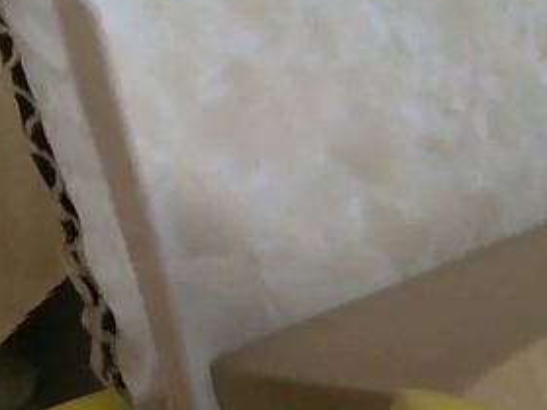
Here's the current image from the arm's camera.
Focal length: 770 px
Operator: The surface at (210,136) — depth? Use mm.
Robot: approximately 320mm
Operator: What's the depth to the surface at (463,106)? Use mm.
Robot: approximately 369mm
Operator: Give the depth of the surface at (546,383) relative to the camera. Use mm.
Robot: approximately 164mm
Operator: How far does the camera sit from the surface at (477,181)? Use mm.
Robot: approximately 365mm
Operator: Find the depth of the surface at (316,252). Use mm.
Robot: approximately 330mm
